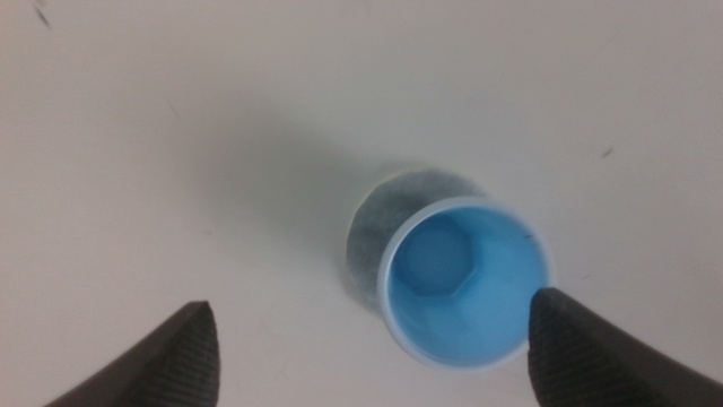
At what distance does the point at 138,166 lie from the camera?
0.27 m

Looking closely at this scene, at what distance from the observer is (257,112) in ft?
0.90

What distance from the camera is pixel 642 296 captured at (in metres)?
0.29

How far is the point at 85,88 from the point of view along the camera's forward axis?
26.7 cm

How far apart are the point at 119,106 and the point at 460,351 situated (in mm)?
209

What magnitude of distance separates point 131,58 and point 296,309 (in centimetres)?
15.8

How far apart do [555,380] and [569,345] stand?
12 mm

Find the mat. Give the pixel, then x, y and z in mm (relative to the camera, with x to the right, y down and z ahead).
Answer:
(383,221), at (12, 9, 274)

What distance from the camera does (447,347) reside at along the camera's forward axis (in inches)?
8.59

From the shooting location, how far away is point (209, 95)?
271 mm

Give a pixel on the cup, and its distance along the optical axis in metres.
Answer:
(465, 282), 0.267 metres

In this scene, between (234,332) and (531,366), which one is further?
(234,332)

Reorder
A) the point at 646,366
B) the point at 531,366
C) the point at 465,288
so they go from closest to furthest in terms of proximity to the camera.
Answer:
the point at 646,366, the point at 531,366, the point at 465,288

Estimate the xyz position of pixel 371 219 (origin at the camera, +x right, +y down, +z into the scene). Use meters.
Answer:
(0.005, 0.009, 0.275)

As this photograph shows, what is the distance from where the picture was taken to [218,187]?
27.5 centimetres

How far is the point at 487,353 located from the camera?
0.21 meters

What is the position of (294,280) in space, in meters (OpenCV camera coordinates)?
(-0.037, 0.042, 0.280)

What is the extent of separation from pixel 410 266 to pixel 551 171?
0.312 feet

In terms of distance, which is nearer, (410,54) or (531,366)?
(531,366)
